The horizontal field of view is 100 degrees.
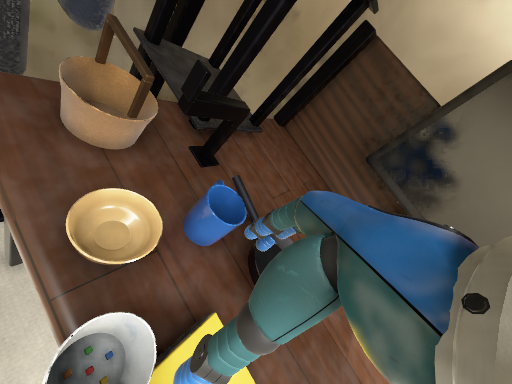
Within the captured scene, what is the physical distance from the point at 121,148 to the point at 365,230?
487mm

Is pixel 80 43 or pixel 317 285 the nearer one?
pixel 317 285

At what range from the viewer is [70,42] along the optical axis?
83.3 centimetres

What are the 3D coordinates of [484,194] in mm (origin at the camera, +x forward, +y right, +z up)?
(683, 728, -8)

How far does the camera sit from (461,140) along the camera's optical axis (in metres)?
0.688

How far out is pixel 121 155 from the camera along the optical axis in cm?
42.7

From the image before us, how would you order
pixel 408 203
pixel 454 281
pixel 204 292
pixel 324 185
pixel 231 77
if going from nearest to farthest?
pixel 454 281 → pixel 204 292 → pixel 231 77 → pixel 408 203 → pixel 324 185

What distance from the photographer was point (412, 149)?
0.760m

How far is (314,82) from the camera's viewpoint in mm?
1010

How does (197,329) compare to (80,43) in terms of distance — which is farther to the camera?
(80,43)

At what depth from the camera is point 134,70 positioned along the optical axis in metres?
0.734

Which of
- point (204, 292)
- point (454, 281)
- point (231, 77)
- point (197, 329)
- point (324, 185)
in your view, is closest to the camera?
point (454, 281)

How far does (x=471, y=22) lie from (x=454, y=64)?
0.770 ft

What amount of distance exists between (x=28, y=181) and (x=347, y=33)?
2.161m

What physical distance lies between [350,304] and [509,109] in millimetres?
938

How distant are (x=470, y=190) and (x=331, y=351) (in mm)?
674

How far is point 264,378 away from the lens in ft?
1.224

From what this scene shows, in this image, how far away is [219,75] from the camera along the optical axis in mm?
549

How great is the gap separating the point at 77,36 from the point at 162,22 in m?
0.460

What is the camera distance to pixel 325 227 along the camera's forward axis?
0.092 meters

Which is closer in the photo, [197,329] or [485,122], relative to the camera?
[197,329]

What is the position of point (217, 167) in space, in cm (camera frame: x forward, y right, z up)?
(60.9, -10.9, 7.0)

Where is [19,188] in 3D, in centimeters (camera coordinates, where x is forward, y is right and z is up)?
(29.5, -32.6, 0.5)
